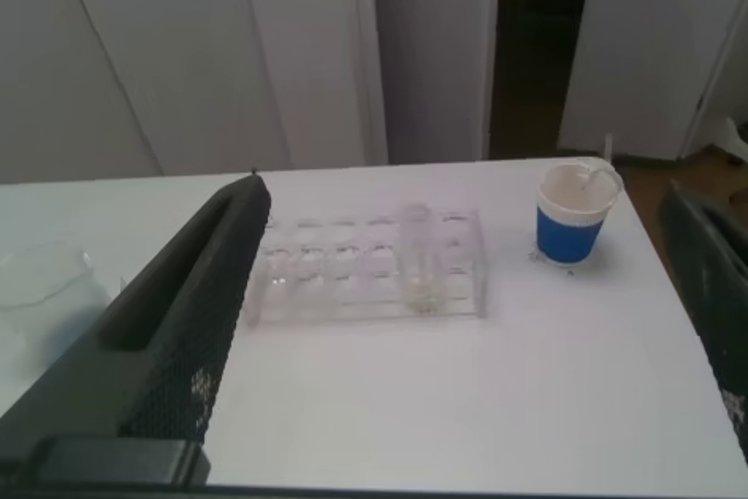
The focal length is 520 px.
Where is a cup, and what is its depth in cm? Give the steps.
Position in the image: (580, 186)
Edges: (538, 190), (601, 222)
Span in the image = sqrt((601 - 538)^2 + (222 - 190)^2) = 71 px
Real span ≈ 6.7 cm
Depth = focal length * real span / span in the image = 520 * 6.7 / 71 = 49.1 cm
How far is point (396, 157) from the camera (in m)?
1.580
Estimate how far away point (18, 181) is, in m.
1.401
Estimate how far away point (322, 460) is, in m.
0.414
